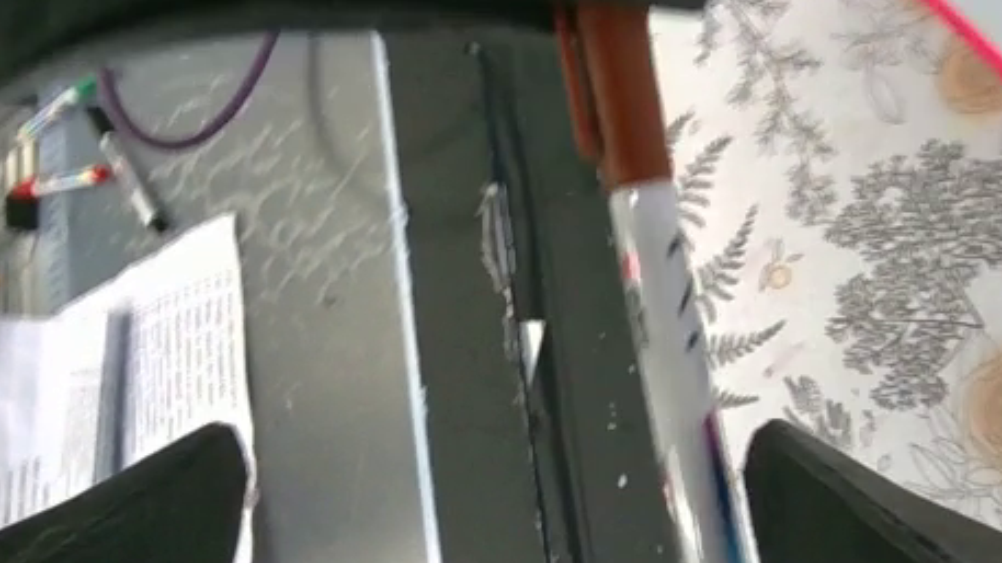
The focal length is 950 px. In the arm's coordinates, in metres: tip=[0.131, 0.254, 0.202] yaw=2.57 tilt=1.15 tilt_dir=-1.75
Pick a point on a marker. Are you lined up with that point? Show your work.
Marker: pixel (604, 40)
Spot straight below the gripper: (912, 444)
Error right in the picture ≈ 0.022 m, ignoring height (the point only appears left of the landing spot because of the viewpoint)
Error up in the picture ≈ 0.060 m
Picture right, in the arm's axes = (cos(yaw), sin(yaw)) = (cos(2.57), sin(2.57)) = (-0.841, 0.541)
Picture up, in the arm's axes = (-sin(yaw), cos(yaw)) = (-0.541, -0.841)
Move = error right × picture right + error up × picture up = 0.022 × (-0.841, 0.541) + 0.060 × (-0.541, -0.841) = (-0.051, -0.039) m
Target = tip + move = (0.131, 0.254) + (-0.051, -0.039) = (0.080, 0.215) m
Distance to move = √((-0.051)² + (-0.039)²) = 0.064 m
Lined up (within 0.02 m)? 0.064 ≥ 0.02, so no
